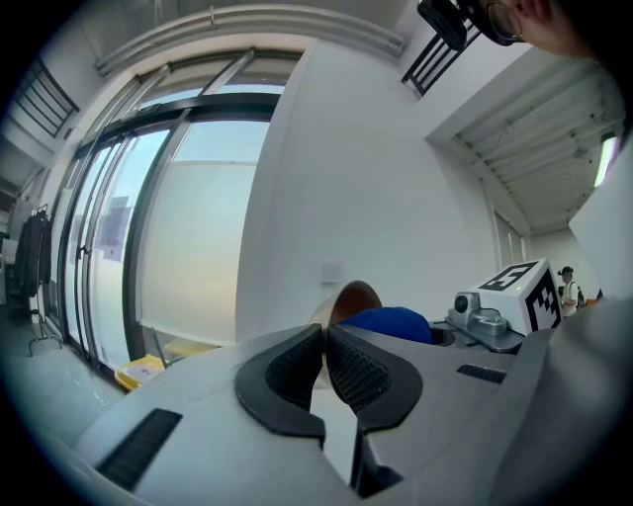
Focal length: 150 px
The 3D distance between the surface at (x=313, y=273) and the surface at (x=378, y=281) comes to 30.8 cm.
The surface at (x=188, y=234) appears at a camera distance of 77.6 cm.
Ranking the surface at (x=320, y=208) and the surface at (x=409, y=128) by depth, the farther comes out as the surface at (x=409, y=128).
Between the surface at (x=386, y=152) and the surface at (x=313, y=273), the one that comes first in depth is the surface at (x=313, y=273).
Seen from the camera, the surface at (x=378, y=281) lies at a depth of 65.9 cm.
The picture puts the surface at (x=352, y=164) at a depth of 71.4 cm.
